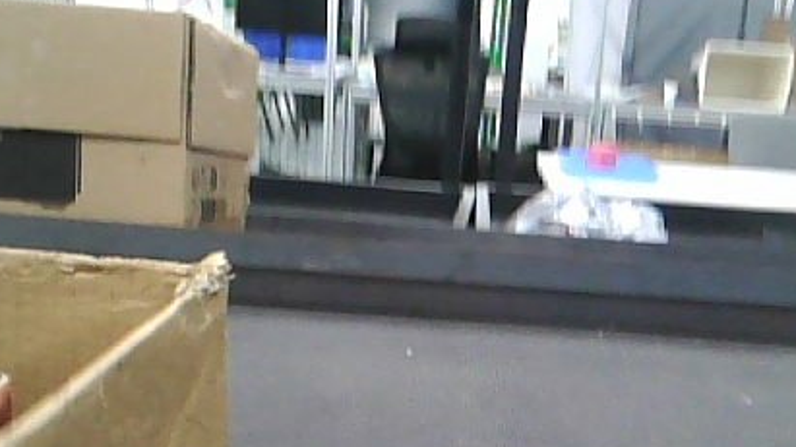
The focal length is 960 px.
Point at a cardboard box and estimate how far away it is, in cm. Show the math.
Location: (130, 74)
Endpoints: (43, 131), (56, 4)
Span in pixels = sqrt((56 - 43)^2 + (131 - 4)^2) = 128 px
True span: about 12.6 cm
Distance from the camera = focal length * true span / span in pixels = 960 * 12.6 / 128 = 94.5 cm
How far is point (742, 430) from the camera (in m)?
0.776
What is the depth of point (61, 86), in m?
0.954
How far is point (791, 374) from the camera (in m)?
0.905
